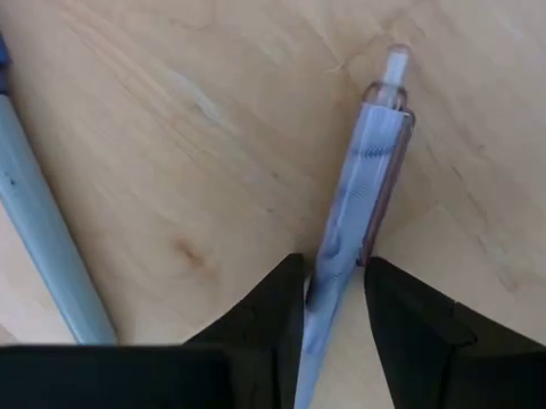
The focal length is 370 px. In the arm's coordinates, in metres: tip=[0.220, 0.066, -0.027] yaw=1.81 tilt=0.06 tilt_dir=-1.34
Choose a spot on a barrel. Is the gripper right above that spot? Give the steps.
Barrel: at (330, 267)
Spot straight below the gripper: (333, 268)
Error right in the image ≈ -0.001 m
Error up in the image ≈ 0.009 m
Image right, in the arm's axes = (cos(yaw), sin(yaw)) = (cos(1.81), sin(1.81)) = (-0.237, 0.972)
Image up, in the arm's axes = (-sin(yaw), cos(yaw)) = (-0.972, -0.237)
Move = error right · image right + error up · image up = -0.001 · (-0.237, 0.972) + 0.009 · (-0.972, -0.237) = (-0.009, -0.003) m
Target = tip + move = (0.220, 0.066) + (-0.009, -0.003) = (0.211, 0.063) m
Distance to move = √((-0.009)² + (-0.003)²) = 0.009 m
Lined up (within 0.02 m)? 0.009 < 0.02, so yes
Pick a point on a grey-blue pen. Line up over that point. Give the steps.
Grey-blue pen: at (358, 183)
Spot straight below the gripper: (333, 268)
Error right in the image ≈ 0.005 m
Error up in the image ≈ 0.031 m
Image right, in the arm's axes = (cos(yaw), sin(yaw)) = (cos(1.81), sin(1.81)) = (-0.237, 0.972)
Image up, in the arm's axes = (-sin(yaw), cos(yaw)) = (-0.972, -0.237)
Move = error right · image right + error up · image up = 0.005 · (-0.237, 0.972) + 0.031 · (-0.972, -0.237) = (-0.031, -0.002) m
Target = tip + move = (0.220, 0.066) + (-0.031, -0.002) = (0.189, 0.064) m
Distance to move = √((-0.031)² + (-0.002)²) = 0.031 m
Lined up before moving (within 0.02 m)? 0.031 ≥ 0.02, so no
